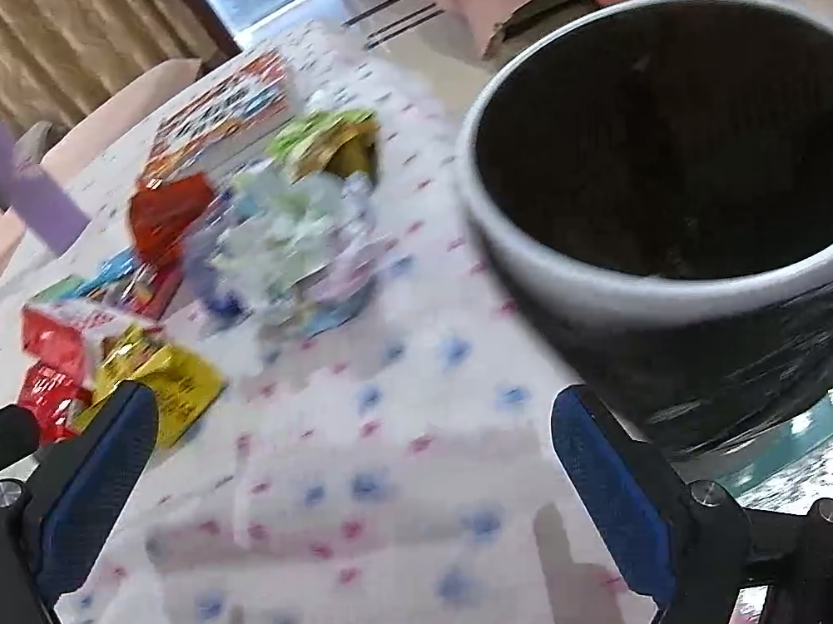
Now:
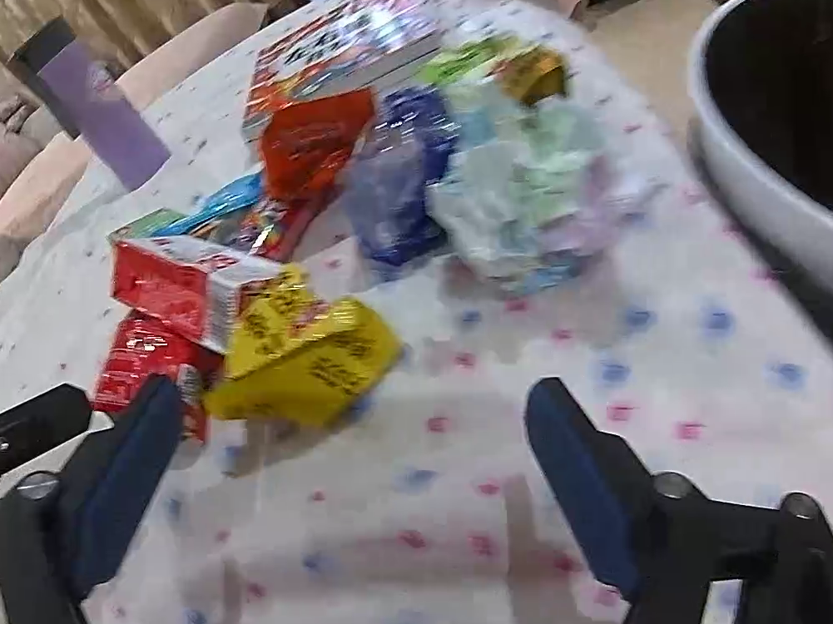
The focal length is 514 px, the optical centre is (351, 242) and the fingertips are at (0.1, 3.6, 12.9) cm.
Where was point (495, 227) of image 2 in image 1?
[262, 286]
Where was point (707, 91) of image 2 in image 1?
[472, 146]
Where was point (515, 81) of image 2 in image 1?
[319, 153]
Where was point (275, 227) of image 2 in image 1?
[147, 289]
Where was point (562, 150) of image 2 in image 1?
[311, 219]
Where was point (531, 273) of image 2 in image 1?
[310, 318]
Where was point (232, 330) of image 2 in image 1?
[99, 372]
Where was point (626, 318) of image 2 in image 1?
[386, 351]
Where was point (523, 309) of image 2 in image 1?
[311, 348]
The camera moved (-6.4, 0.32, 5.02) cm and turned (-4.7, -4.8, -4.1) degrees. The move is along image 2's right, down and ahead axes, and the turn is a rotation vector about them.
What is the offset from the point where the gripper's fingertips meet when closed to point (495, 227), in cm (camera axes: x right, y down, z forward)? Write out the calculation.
Match in image 1: (262, 286)
Lens distortion: small
With the camera's turn undone = (262, 286) rotated by (4.7, 4.8, 4.1) degrees = (305, 239)
Parallax in x = 305 - 495 = -190 px
Pixels from centre = 305 - 351 = -46 px
Depth = (focal length · move right - pixels from centre · move ahead) / parallax = (514 · (-6.4) - (-46) · 5.02) / (-190) = (-3289.6 - (-230.92)) / (-190) = -3058.68 / (-190) = 16.1 cm
Right of the camera = (x - centre x) · depth / focal length = (495 - 351) · 16.1 / 514 = 4.5 cm
Down from the camera = (y - centre y) · depth / focal length = (227 - 242) · 16.1 / 514 = -0.5 cm
Offset = (right, down, depth) - fingertips = (4.5, -0.5, 16.1) - (0.1, 3.6, 12.9) = (4.4, -4.1, 3.2) cm
Between the fingers? no
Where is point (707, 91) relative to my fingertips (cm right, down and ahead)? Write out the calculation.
Match in image 1: (472, 146)
Lens distortion: too large to triangulate
Estimated depth ≈ 15.9 cm
Right of the camera ≈ 13.9 cm
Down from the camera ≈ -5.9 cm
Offset = (right, down, depth) - fingertips = (13.9, -5.9, 15.9) - (0.1, 3.6, 12.9) = (13.8, -9.5, 3.0) cm
Between the fingers? no
